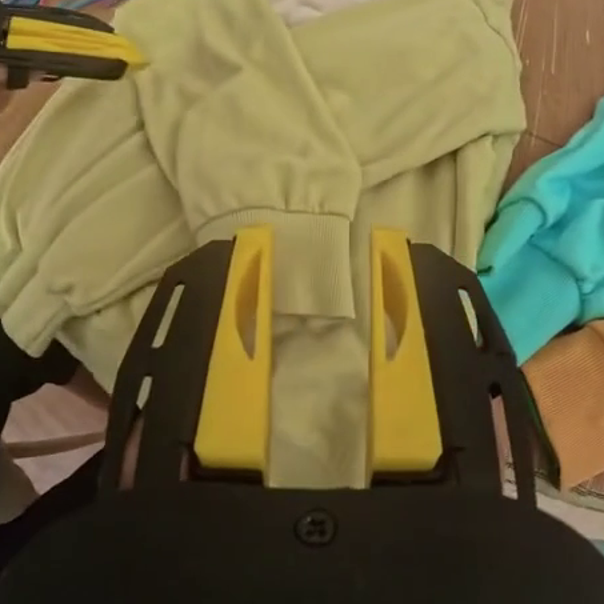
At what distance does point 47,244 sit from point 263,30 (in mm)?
289

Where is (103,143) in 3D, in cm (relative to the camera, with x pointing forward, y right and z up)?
(31.5, -19.7, 14.8)

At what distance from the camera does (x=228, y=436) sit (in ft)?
0.224

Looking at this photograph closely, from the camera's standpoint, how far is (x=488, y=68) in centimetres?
28.2

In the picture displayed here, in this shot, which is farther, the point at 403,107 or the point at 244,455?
the point at 403,107

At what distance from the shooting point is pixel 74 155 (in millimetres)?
315

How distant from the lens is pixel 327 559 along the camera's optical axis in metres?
0.047

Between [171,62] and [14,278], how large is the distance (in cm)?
26.5

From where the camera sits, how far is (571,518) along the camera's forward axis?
0.221m

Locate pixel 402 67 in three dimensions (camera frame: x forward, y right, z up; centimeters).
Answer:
(29.6, 9.4, 21.5)

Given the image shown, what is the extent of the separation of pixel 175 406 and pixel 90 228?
0.273 metres

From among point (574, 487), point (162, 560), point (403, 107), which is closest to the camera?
point (162, 560)

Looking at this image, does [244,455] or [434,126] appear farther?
[434,126]

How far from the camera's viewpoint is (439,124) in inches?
10.73

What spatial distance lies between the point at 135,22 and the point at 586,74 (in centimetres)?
58.0

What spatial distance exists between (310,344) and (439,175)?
163 mm

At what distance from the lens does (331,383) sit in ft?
0.844

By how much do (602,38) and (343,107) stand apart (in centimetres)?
44.2

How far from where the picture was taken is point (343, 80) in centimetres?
30.1

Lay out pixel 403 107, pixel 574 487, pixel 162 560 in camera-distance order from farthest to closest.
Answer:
pixel 403 107 > pixel 574 487 > pixel 162 560

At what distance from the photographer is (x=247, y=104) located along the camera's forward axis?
11.09 inches

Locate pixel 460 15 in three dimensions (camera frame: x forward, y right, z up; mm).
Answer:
(306, 175, 304)
